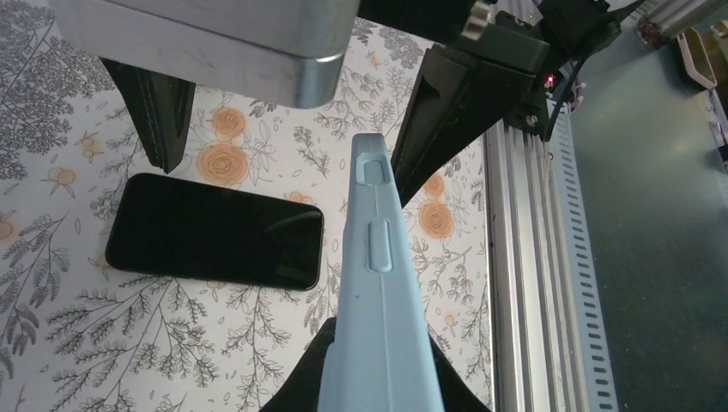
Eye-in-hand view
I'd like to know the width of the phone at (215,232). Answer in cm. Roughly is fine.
7 cm
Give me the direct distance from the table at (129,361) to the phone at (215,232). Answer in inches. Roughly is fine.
4 in
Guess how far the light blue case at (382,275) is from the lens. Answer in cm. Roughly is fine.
7 cm
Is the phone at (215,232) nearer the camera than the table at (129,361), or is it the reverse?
the table
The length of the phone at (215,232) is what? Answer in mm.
147 mm
